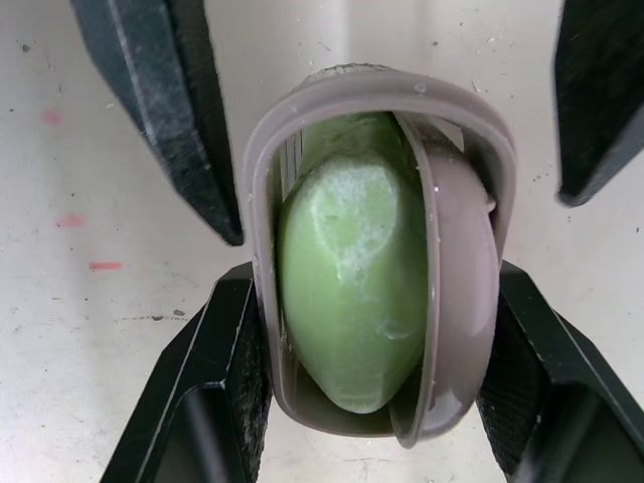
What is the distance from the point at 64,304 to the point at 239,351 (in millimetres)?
114

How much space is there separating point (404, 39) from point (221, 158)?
0.097m

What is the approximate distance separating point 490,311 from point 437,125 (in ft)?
0.100

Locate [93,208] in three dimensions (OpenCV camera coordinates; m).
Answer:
(-0.079, -0.011, 0.134)

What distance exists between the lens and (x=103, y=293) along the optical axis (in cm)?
14.1

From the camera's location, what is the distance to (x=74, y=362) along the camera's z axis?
5.79 inches

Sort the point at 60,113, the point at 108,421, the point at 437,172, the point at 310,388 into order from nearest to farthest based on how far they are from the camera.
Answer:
the point at 437,172 → the point at 310,388 → the point at 60,113 → the point at 108,421

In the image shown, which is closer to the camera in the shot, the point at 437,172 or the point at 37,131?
the point at 437,172

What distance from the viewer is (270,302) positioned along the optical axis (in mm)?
67

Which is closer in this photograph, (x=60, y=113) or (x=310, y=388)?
(x=310, y=388)

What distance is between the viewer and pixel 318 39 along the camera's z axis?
127mm

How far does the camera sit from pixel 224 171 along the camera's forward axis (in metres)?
0.061

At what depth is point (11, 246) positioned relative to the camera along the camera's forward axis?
5.34 inches

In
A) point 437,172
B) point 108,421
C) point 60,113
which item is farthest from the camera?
point 108,421

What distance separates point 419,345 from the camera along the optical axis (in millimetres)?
62

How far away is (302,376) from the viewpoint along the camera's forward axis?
3.03 inches

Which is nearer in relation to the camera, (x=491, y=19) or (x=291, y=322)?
(x=291, y=322)

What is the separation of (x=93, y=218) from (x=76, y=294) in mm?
29

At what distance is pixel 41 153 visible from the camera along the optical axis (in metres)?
0.129

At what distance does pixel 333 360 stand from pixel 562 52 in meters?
0.067

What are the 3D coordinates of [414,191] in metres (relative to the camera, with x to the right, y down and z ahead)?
(0.013, -0.007, 0.057)

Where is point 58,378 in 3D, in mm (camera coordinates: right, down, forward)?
(-101, 52, 148)
